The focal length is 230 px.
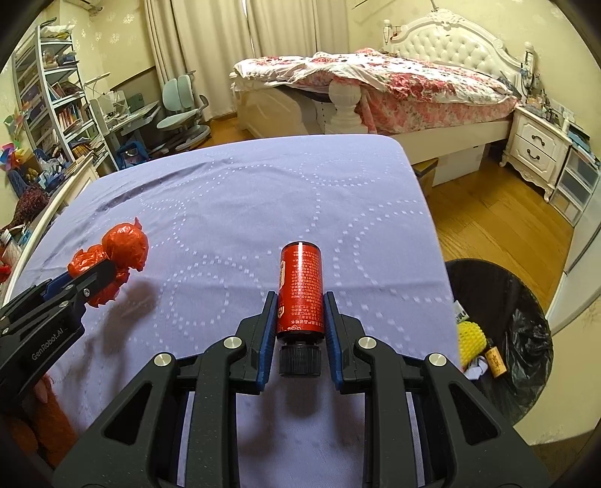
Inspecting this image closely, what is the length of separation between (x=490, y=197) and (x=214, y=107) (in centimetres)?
291.3

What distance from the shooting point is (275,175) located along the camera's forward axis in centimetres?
25.9

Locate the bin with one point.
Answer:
[526, 300]

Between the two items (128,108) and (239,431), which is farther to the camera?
(128,108)

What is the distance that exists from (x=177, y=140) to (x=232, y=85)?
2.783 feet

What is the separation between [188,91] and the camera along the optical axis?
1.759m

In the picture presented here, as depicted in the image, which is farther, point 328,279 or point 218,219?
point 218,219

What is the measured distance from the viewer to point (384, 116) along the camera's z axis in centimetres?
63.8

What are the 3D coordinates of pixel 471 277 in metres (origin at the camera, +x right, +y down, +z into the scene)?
(0.274, 0.057, 0.298)

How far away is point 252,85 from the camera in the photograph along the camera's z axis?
3.831 feet

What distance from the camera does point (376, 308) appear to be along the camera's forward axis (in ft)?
0.449

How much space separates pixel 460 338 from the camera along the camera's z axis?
264 millimetres

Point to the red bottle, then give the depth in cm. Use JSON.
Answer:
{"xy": [300, 289], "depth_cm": 10.5}

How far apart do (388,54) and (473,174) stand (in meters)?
1.891

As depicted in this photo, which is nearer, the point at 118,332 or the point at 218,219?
the point at 118,332

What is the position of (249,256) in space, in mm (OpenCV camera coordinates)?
(-42, 11, 182)

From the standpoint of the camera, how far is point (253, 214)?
0.217m

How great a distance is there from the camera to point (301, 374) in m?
0.091

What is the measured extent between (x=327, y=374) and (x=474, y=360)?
11.76 inches
